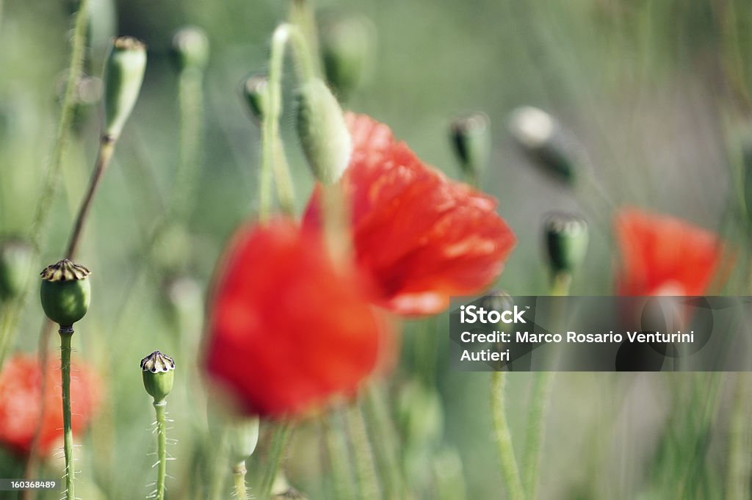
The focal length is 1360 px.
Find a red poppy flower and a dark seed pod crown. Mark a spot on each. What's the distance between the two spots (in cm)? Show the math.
Red poppy flower: at (415, 225), depth ≈ 27.7 cm
Dark seed pod crown: at (64, 272), depth ≈ 27.1 cm
Offset in the image plane ≈ 7.0 cm
Depth offset = 27.7 - 27.1 = 0.6 cm
Straight-line distance = √(offset in the image plane² + depth offset²) = √(7.0² + 0.6²) = 7.0 cm
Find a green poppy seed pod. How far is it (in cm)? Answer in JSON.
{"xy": [322, 131], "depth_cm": 26.4}
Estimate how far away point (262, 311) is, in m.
0.217
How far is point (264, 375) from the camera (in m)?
0.217
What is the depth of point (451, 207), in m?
0.277
